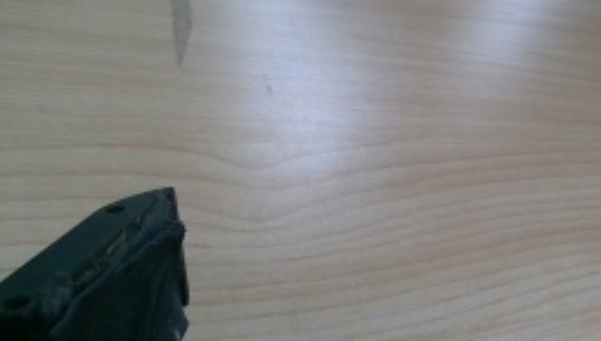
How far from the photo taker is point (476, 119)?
236 millimetres

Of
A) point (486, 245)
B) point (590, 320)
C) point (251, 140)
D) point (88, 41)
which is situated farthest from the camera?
point (88, 41)

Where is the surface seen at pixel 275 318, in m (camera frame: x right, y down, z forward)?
(-0.006, 0.040, 0.137)

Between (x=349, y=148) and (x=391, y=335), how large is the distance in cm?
8.4

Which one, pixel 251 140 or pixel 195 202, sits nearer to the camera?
pixel 195 202

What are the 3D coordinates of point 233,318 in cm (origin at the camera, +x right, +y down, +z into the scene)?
(-1.7, 3.9, 13.6)

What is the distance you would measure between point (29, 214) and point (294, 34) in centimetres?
15.8

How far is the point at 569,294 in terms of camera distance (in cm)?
15.8

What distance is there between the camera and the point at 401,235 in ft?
0.552

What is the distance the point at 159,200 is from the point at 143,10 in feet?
0.647

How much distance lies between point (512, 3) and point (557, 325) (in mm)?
301

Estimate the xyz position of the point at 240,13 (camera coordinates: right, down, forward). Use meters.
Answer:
(-0.030, -0.080, 0.275)

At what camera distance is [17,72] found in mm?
204

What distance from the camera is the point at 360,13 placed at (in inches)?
12.06

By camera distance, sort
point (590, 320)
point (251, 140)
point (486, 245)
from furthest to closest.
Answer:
point (251, 140) → point (486, 245) → point (590, 320)

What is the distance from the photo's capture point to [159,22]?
0.827 feet

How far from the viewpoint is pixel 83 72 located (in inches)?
8.33

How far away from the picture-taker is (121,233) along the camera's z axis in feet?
0.249

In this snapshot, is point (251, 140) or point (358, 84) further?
point (358, 84)

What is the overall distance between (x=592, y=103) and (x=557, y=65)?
42mm

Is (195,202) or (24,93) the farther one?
(24,93)

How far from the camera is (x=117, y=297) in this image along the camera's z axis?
0.071 meters
